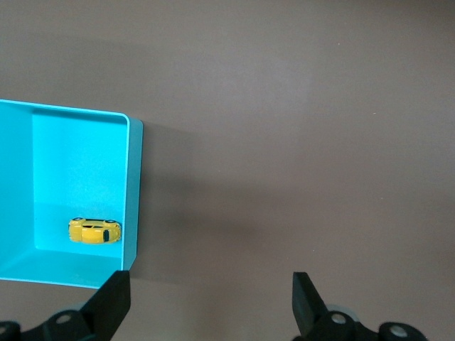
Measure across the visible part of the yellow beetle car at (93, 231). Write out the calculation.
Physical size ≈ 5.0 cm
Edge pixels: (93, 244), (95, 219)
Size in the image = √((95 - 93)² + (244 - 219)²) = 25 px
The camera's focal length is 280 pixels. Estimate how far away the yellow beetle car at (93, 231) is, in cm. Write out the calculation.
Depth = focal length · physical size / size in the image = 280 · 5.0 / 25 = 56.0 cm
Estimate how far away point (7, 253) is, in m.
0.516
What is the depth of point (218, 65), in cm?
52.3
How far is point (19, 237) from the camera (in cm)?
54.1
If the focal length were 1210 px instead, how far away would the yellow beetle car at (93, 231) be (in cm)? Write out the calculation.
Depth = focal length · physical size / size in the image = 1210 · 5.0 / 25 = 242.0 cm
